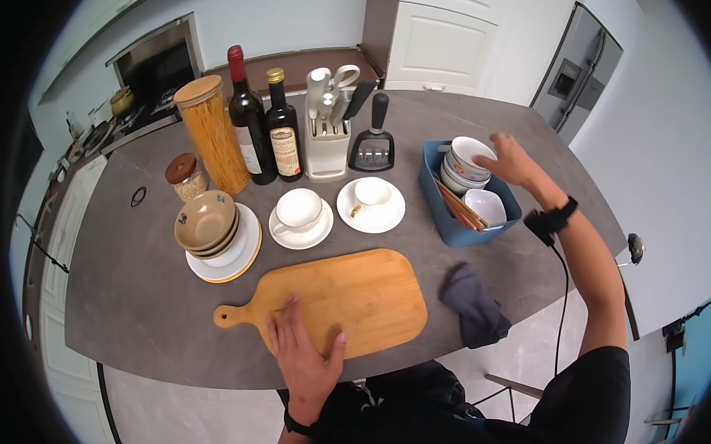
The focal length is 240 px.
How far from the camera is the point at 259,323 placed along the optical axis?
0.374 meters

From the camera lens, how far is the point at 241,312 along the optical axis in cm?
38.1

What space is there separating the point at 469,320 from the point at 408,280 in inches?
5.53

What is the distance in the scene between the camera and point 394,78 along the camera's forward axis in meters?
1.127

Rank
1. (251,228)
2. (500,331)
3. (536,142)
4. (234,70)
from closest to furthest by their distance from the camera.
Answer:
(234,70), (500,331), (251,228), (536,142)

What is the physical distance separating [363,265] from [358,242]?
5.4cm

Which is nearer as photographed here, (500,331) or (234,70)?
(234,70)

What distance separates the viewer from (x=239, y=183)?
0.535 metres

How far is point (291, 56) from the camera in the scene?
4.419ft

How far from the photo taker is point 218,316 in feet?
1.210

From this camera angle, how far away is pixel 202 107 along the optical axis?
0.336 m

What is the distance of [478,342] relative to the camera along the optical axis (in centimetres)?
35.7

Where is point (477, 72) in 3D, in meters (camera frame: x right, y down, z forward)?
(0.713, -0.911, 1.117)

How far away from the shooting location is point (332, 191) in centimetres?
54.3

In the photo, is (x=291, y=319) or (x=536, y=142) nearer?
(x=291, y=319)

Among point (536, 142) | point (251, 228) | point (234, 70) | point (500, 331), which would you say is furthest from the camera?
point (536, 142)

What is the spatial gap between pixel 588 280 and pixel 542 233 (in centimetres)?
12.4

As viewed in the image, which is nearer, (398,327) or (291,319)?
(291,319)

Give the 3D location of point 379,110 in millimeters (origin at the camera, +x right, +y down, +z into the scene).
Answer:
(46, -228, 456)

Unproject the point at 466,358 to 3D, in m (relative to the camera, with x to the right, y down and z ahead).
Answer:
(0.664, 0.849, 1.209)

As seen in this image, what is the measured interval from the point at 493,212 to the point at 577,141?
2.338m

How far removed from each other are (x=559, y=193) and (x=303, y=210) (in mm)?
445

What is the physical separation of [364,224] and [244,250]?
24.5 cm
